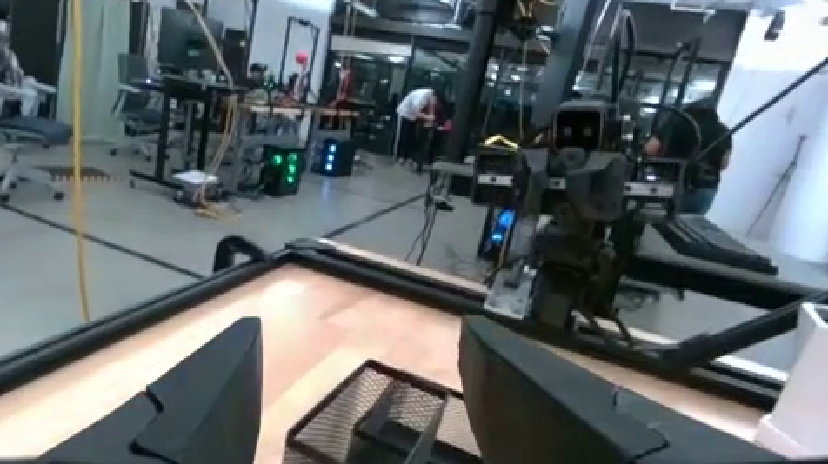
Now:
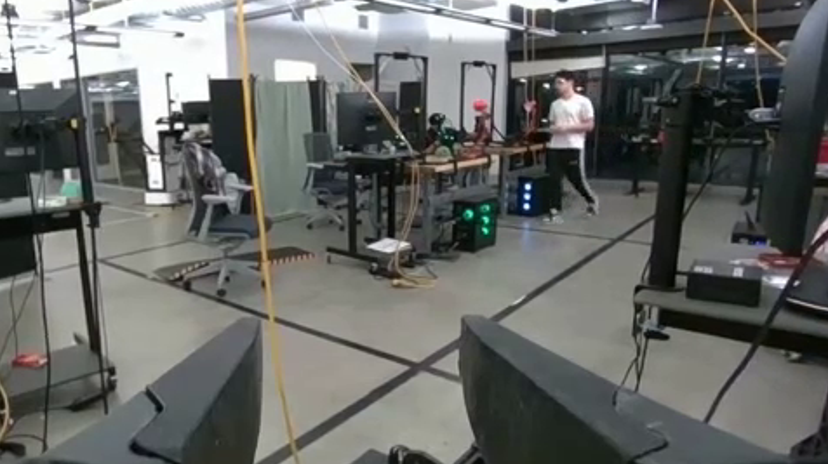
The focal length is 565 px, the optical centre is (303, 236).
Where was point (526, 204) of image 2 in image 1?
[328, 164]
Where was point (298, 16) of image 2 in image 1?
out of view
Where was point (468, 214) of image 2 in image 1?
[277, 160]
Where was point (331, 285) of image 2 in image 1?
[131, 208]
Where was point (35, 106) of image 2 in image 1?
out of view
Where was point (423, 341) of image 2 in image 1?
hidden
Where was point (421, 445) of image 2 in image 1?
hidden
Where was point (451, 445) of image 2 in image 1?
hidden
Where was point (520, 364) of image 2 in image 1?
on the gripper
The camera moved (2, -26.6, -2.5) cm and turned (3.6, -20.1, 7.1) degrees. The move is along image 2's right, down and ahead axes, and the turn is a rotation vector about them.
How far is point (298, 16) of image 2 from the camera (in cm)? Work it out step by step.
Same point in image 1: out of view, so can't triangulate
Estimated depth ≈ 613.7 cm
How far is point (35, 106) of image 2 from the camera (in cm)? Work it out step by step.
Same point in image 1: out of view, so can't triangulate
Estimated depth ≈ 258.0 cm
